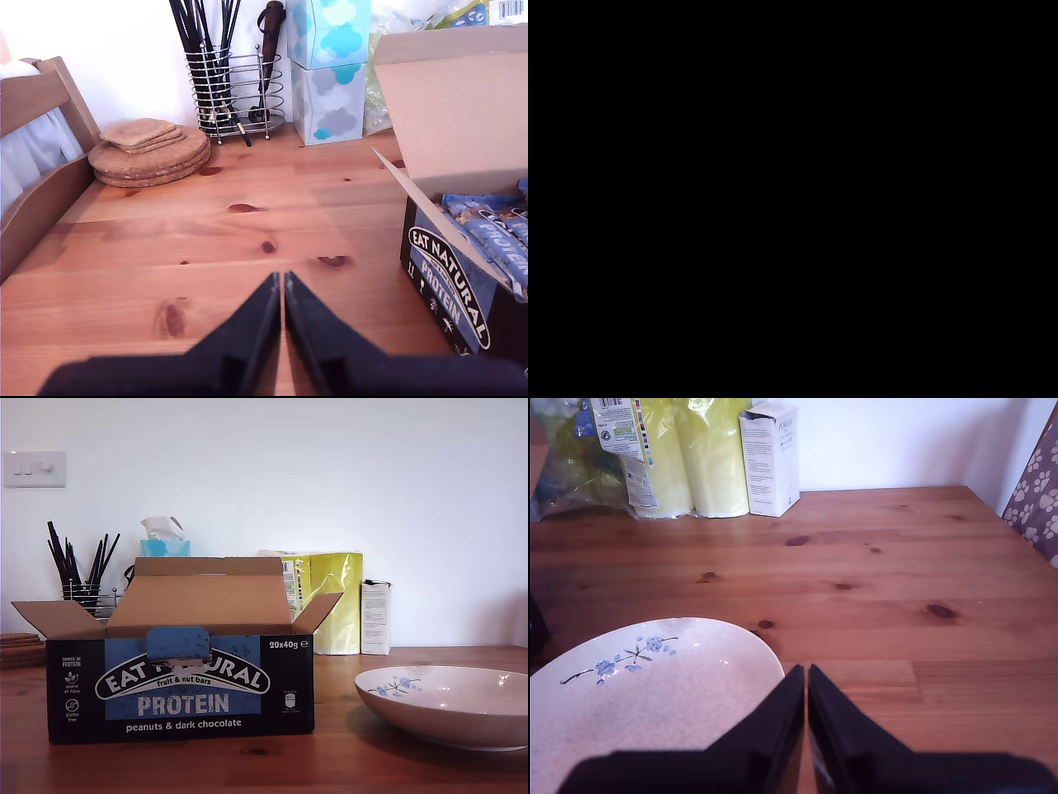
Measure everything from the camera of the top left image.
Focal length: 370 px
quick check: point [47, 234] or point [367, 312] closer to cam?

Point [367, 312].

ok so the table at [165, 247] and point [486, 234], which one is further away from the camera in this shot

The table at [165, 247].

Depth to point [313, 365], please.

80 mm.

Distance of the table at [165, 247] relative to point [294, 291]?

343 mm.

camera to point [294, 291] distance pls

113 mm.

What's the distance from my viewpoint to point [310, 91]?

612 mm.

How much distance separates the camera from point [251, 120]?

747 mm.

